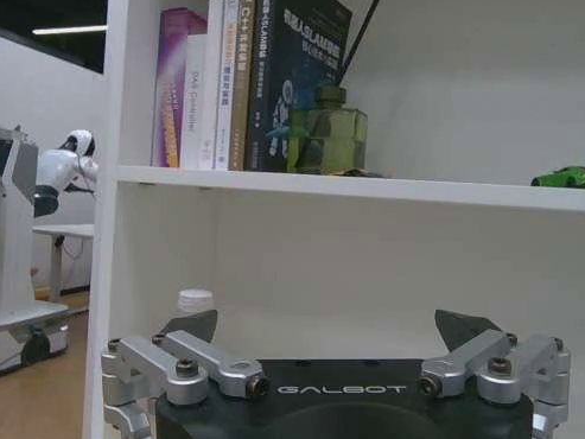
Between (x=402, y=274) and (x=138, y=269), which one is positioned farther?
(x=402, y=274)

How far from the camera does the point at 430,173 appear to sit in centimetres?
65.1

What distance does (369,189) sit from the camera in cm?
44.0

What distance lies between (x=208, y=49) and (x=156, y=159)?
152 mm

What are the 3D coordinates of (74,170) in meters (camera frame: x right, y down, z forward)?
(-1.395, -0.316, 2.996)

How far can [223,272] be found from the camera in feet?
2.512

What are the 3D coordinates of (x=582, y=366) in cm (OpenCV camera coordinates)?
(37.0, 18.7, 58.6)

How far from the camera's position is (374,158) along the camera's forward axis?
678 mm

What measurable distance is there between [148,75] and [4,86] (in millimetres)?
4068

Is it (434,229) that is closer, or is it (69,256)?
(434,229)

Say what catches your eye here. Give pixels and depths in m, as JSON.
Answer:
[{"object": "green toy car", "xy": [572, 176], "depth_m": 0.418}]

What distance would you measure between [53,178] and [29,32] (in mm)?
5321

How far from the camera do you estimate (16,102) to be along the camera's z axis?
395.4 centimetres

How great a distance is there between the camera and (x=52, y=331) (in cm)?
285.9

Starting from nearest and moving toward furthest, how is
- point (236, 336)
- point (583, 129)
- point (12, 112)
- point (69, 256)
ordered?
point (583, 129), point (236, 336), point (12, 112), point (69, 256)

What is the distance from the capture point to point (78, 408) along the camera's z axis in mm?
2213

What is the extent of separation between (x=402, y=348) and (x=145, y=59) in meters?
0.518

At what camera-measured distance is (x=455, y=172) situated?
0.638m
